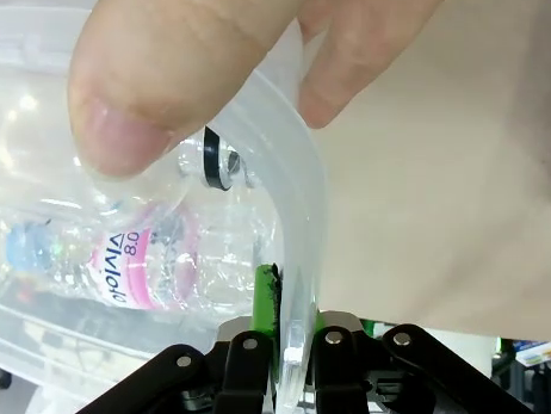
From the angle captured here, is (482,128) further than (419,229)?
No

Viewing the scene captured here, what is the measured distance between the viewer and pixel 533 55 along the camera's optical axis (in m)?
0.200

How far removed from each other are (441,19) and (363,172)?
12.4cm

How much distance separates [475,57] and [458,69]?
12 mm

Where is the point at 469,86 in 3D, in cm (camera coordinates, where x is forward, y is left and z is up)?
(22.6, -11.2, 6.9)

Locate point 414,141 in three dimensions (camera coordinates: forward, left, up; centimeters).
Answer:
(26.6, -8.9, 4.2)

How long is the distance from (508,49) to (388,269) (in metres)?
0.232

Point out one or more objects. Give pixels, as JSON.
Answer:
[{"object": "pink label", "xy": [124, 249]}]

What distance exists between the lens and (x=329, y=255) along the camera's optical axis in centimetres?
38.3

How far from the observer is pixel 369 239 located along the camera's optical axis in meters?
0.354

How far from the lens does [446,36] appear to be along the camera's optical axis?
0.206 metres

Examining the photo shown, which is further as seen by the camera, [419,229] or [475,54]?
[419,229]

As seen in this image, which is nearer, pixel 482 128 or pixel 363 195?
pixel 482 128

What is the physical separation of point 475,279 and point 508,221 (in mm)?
90

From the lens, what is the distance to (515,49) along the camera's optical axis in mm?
201

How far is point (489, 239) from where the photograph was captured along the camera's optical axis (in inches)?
12.88

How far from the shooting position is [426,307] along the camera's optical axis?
16.78 inches

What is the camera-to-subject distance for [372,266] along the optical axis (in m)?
0.384
